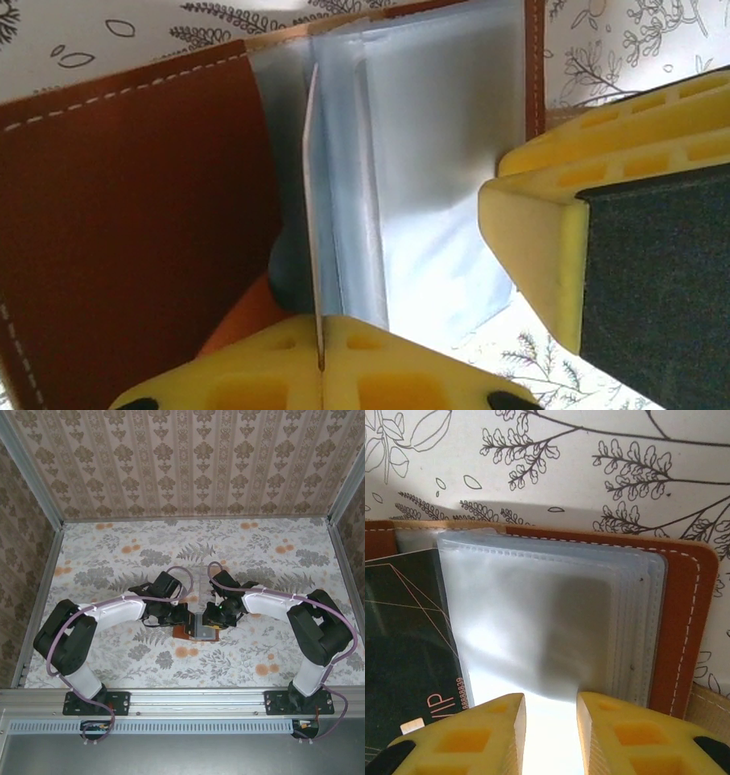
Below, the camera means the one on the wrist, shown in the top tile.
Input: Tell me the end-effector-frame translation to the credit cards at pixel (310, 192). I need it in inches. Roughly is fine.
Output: Left by 0 inches, up by 1 inch, forward by 1 inch
